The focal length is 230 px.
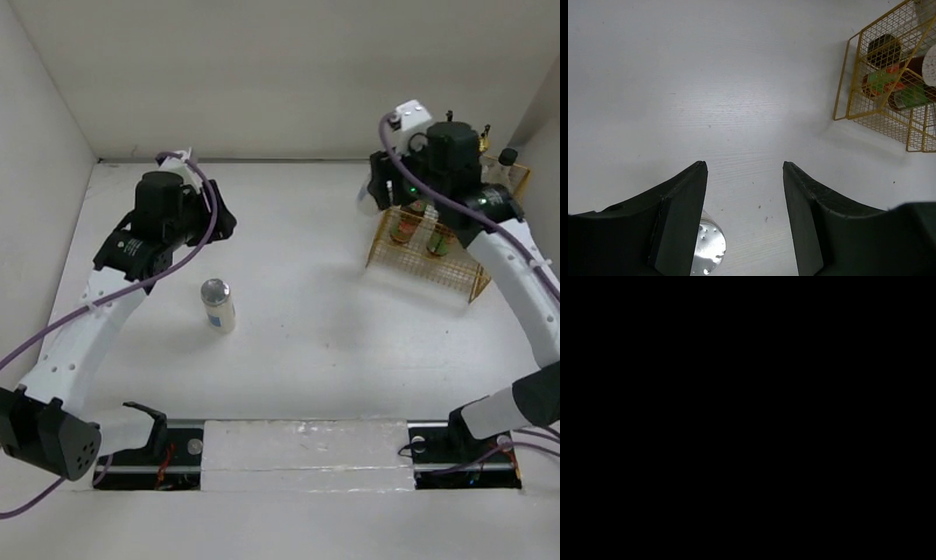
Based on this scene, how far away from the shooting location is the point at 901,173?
57.2 centimetres

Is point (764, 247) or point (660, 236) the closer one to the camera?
point (660, 236)

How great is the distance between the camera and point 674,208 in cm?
9.0

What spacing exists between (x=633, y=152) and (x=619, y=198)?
71mm

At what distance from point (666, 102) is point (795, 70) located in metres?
0.27

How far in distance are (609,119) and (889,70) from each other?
20.15 inches

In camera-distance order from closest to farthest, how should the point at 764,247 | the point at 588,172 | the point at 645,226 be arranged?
the point at 645,226 < the point at 588,172 < the point at 764,247

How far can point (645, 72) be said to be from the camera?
368mm

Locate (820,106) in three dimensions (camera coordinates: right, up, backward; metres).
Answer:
(0.148, 0.076, -0.495)

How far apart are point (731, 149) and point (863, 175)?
1.053 ft

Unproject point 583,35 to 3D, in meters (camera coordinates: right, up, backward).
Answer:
(-0.260, 0.161, -0.339)

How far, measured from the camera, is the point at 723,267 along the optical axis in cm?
38.8

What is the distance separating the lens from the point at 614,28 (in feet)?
1.17

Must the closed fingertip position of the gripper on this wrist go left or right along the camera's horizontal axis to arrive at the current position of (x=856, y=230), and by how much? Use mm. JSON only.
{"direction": "right", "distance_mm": 28}

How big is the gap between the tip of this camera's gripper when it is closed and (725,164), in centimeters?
26.1

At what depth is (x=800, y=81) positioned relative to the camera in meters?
0.48

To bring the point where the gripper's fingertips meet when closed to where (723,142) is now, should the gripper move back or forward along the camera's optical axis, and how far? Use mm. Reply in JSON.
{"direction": "forward", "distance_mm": 258}

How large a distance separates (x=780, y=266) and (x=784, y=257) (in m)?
0.02

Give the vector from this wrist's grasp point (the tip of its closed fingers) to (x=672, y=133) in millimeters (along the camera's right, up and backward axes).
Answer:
(-130, 29, -227)

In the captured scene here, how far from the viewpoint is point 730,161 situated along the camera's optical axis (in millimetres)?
409

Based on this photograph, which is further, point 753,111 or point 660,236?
point 753,111

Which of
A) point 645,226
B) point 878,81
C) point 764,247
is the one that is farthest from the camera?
point 878,81

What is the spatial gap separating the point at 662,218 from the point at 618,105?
1.101 feet

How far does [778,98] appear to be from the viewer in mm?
457

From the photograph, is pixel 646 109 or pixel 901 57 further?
pixel 901 57

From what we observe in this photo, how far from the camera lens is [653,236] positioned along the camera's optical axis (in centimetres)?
7.1

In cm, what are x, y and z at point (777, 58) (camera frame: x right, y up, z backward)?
(5.0, 17.1, -46.5)
